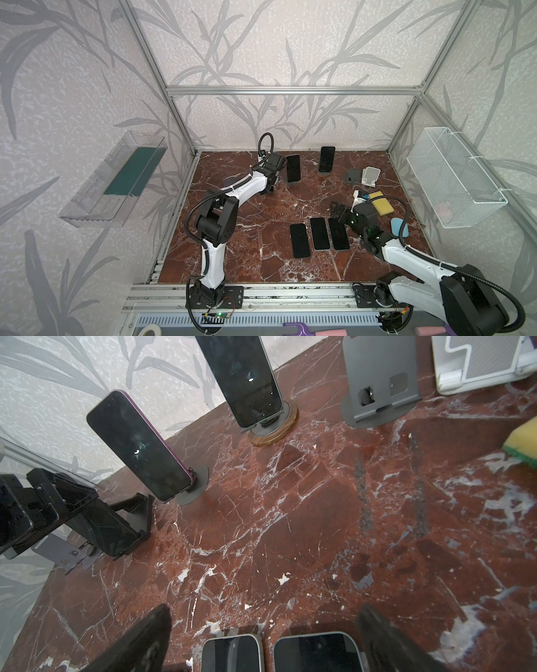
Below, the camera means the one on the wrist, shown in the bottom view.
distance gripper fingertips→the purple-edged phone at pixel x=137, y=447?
Around 28.6 centimetres to the purple-edged phone at pixel x=137, y=447.

